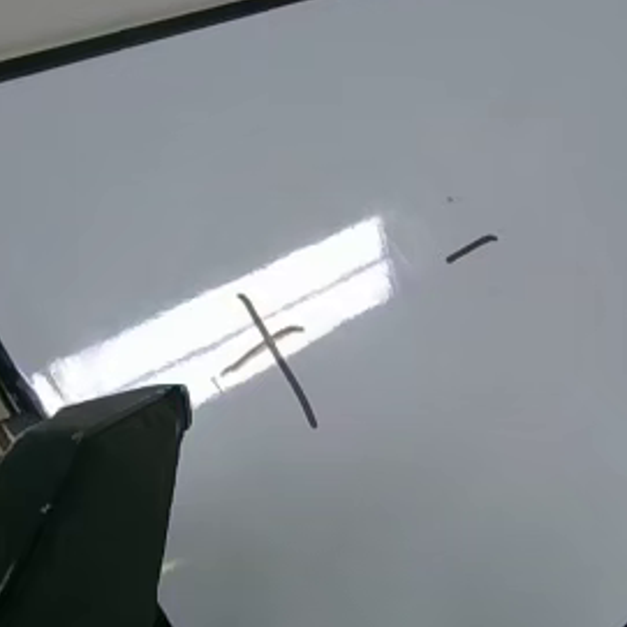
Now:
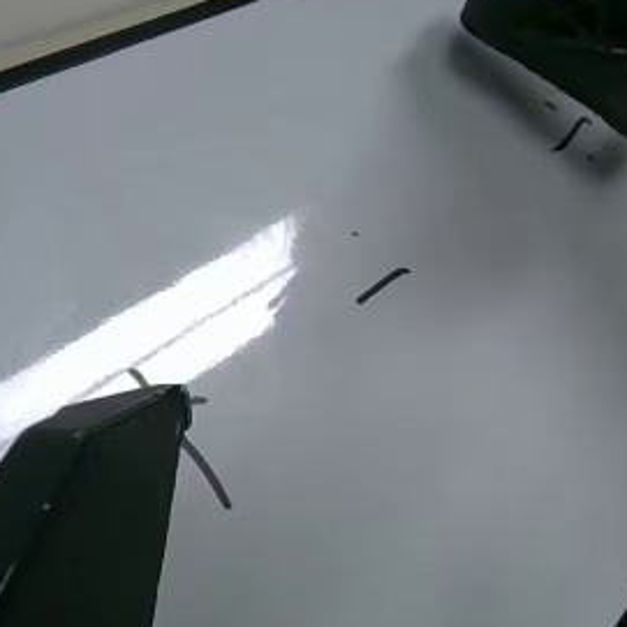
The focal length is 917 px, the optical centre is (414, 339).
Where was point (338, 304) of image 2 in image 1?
[433, 264]
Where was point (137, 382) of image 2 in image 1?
[249, 309]
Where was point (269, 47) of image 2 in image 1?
[391, 24]
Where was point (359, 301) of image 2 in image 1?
[448, 261]
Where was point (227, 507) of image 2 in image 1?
[314, 428]
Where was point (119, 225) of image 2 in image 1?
[245, 169]
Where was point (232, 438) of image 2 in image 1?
[327, 369]
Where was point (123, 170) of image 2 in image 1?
[253, 121]
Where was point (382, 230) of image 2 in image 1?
[479, 200]
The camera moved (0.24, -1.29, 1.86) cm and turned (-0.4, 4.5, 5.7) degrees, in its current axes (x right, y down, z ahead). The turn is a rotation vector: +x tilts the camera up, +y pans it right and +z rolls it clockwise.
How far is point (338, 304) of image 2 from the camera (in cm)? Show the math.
Same point in image 1: (433, 264)
Lens distortion: small
Corrected for the turn = (433, 264) rotated by (0.4, -4.5, -5.7) degrees = (353, 259)
Shift in y = 259 - 304 = -45 px
Pixels from centre = 259 - 339 = -80 px
Depth = (focal length × move down - pixels from centre × move ahead) / shift = (917 × (-1.29) - (-80) × 1.86) / (-45) = (-1182.93 - (-148.8)) / (-45) = -1034.13 / (-45) = 23.0 cm
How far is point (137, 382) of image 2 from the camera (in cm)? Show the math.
Same point in image 1: (249, 309)
Lens distortion: small
Corrected for the turn = (249, 309) rotated by (0.4, -4.5, -5.7) degrees = (171, 322)
Shift in y = 322 - 382 = -60 px
Pixels from centre = 322 - 339 = -17 px
Depth = (focal length × move down - pixels from centre × move ahead) / shift = (917 × (-1.29) - (-17) × 1.86) / (-60) = (-1182.93 - (-31.62)) / (-60) = -1151.31 / (-60) = 19.2 cm
